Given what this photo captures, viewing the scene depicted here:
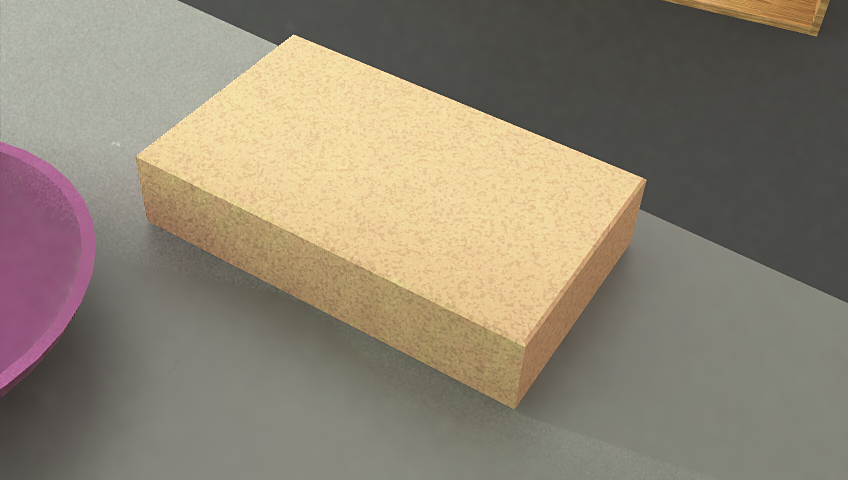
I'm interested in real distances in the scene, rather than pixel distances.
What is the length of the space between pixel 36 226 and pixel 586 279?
0.128 meters

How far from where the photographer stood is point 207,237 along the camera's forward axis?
0.261 metres

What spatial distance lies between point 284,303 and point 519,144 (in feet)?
0.227

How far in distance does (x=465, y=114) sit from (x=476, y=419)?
3.18 inches

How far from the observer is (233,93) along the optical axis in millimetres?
275

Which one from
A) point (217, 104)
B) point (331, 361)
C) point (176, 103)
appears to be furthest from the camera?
point (176, 103)

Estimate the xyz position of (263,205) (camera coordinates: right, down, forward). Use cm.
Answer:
(-3.7, -0.8, 24.6)

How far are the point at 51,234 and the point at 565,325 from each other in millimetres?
120

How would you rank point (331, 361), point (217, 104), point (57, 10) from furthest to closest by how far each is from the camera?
point (57, 10)
point (217, 104)
point (331, 361)

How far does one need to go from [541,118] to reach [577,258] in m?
1.615

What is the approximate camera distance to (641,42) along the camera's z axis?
2.009 meters

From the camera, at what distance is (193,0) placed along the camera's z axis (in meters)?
2.037

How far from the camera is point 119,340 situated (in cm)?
24.5

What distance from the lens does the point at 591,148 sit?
5.844 feet

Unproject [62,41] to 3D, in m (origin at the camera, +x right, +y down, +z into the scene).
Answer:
(-0.109, -0.060, 0.326)

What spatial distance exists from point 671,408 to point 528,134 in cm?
7.6

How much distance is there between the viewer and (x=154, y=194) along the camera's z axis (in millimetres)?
263

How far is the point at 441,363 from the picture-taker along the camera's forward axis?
0.788 ft

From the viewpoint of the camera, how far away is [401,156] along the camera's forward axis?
26.1 cm

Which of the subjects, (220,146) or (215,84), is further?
(215,84)

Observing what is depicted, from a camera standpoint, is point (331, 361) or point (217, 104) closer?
point (331, 361)

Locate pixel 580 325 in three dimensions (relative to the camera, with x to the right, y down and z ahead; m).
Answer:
(0.037, 0.020, 0.255)
